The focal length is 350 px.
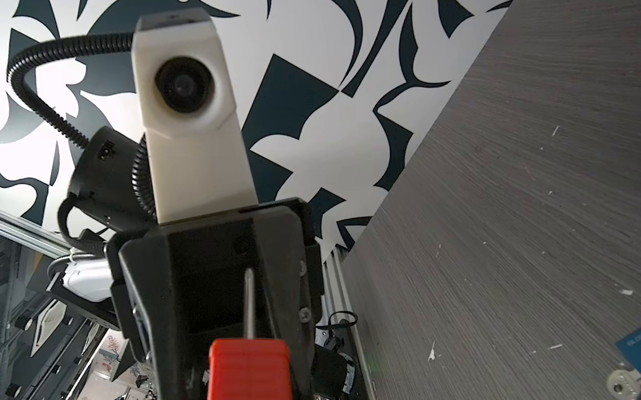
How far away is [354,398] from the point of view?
0.46 metres

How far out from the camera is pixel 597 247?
0.32 m

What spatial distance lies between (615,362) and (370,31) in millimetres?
547

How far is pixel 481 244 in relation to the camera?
42.0 centimetres

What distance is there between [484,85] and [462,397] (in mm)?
397

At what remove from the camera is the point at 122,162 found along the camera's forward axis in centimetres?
20.4

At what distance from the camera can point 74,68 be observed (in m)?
0.60

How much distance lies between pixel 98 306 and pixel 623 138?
1.860 ft

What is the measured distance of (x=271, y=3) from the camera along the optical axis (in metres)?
0.62

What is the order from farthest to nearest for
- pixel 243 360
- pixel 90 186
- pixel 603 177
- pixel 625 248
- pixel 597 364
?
pixel 603 177
pixel 625 248
pixel 597 364
pixel 90 186
pixel 243 360

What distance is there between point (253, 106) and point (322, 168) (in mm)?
178

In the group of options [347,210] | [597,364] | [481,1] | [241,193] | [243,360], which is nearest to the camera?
[243,360]

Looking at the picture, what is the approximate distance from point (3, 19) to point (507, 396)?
881 mm

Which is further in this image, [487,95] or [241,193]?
[487,95]

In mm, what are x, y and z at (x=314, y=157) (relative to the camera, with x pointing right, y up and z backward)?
(-22, 76, -721)

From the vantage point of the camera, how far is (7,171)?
0.64 m

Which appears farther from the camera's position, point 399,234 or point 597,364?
point 399,234

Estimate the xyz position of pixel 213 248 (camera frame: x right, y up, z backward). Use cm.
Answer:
(-4.7, -2.0, -14.6)

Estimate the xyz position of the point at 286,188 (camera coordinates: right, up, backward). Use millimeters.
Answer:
(-79, 20, -738)

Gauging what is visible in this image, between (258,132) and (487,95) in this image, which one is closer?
(487,95)

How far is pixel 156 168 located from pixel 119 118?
1.999 feet

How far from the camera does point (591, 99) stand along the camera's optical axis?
391 mm

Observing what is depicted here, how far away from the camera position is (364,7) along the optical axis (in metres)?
0.64
